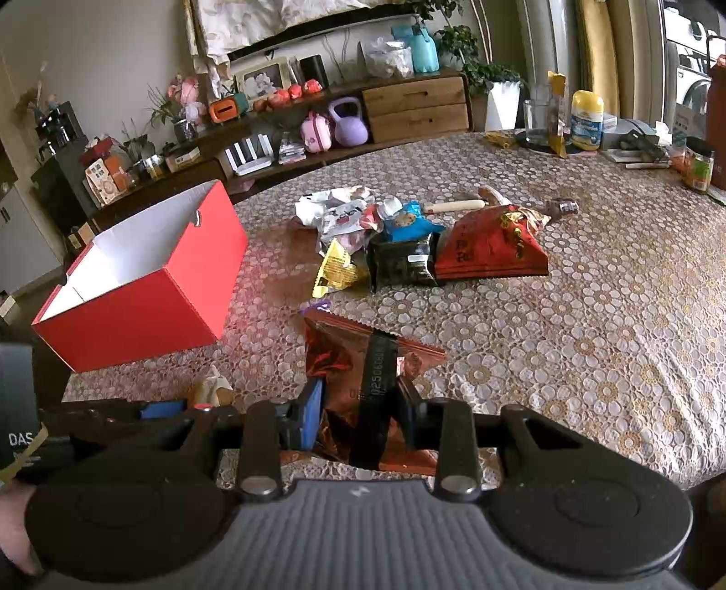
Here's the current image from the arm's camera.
- distance camera the sideboard at (x=407, y=108)
I need it in metres.
- Around 1.50 m.
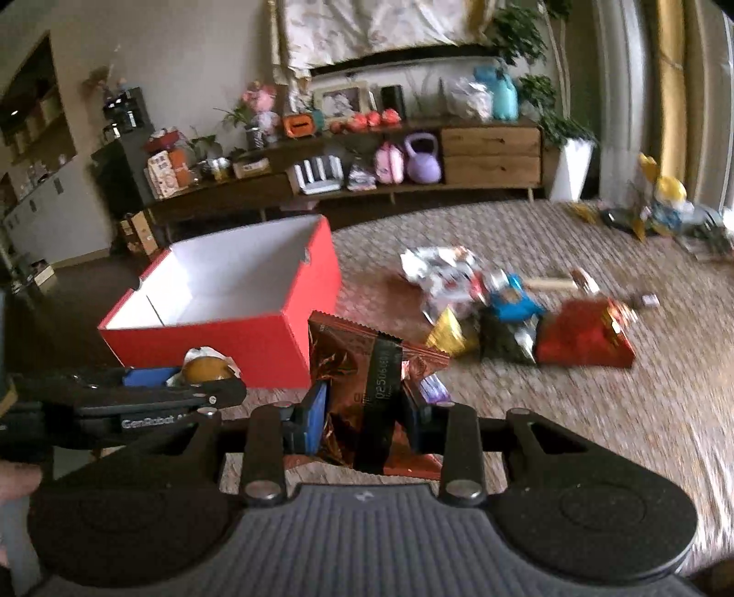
- distance camera the sideboard at (x=490, y=170)
I need it in metres.
- Around 1.56 m.
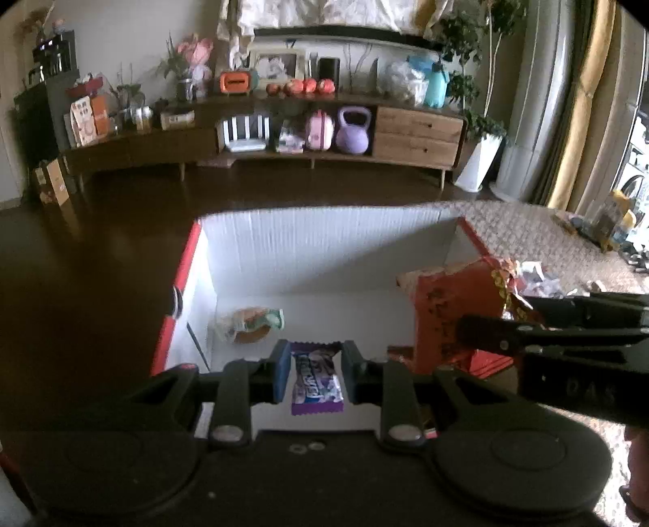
- distance camera the open red box at (x=325, y=247)
I need it in metres.
- Around 0.32 m.
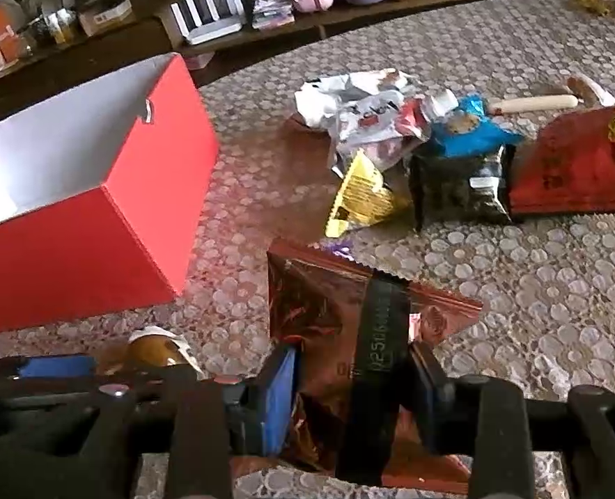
- distance camera the reddish-brown foil snack bag at (x=350, y=317)
I need it in metres.
- Around 0.14 m.
